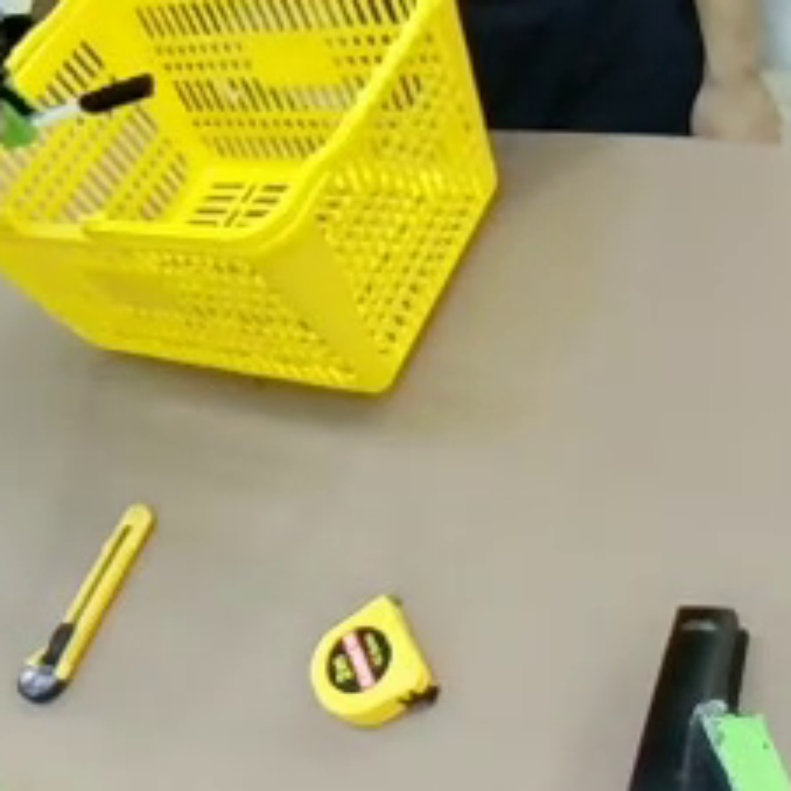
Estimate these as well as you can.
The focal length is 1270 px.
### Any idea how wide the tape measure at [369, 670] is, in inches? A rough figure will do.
roughly 2 in

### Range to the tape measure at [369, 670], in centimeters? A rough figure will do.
I'd estimate 65 cm.

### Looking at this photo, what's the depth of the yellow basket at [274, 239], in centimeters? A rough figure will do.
The camera is 64 cm from the yellow basket at [274, 239].

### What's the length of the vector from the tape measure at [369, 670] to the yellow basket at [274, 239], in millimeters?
Looks like 228 mm.

